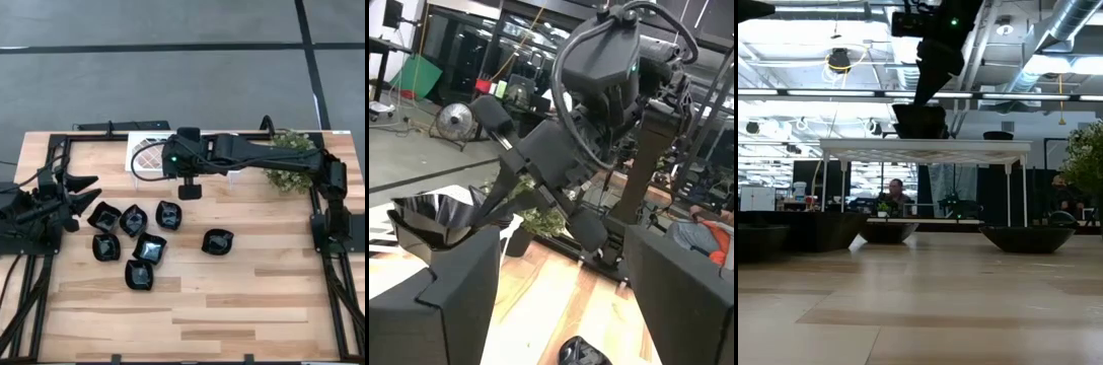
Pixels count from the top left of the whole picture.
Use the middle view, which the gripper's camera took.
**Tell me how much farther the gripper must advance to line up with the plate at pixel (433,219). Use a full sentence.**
Along where the gripper points, the separation between its tips and the plate at pixel (433,219) is 8.7 in.

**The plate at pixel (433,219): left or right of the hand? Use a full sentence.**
To line up with the plate at pixel (433,219), the gripper must shift left.

